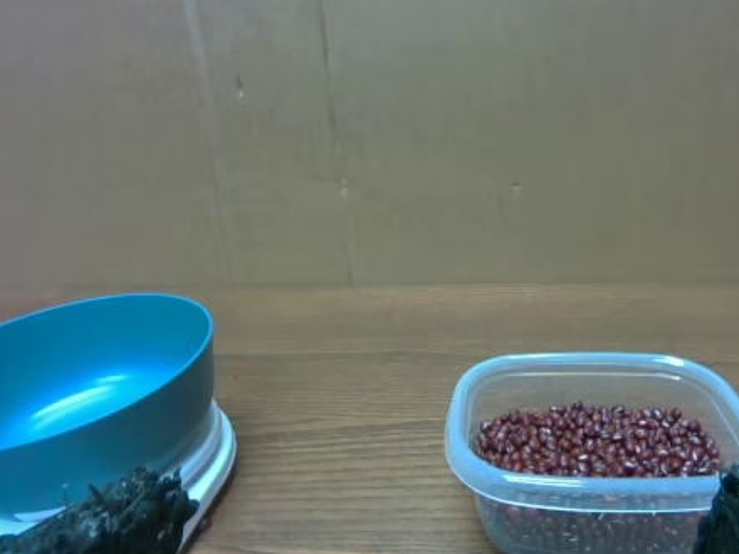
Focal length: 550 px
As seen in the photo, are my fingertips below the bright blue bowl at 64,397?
Yes.

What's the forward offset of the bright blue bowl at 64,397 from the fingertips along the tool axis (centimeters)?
23.7 centimeters.

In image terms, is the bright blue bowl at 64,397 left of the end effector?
Yes.

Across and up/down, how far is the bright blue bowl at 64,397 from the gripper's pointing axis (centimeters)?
Left: 26.7 centimeters / down: 14.4 centimeters.

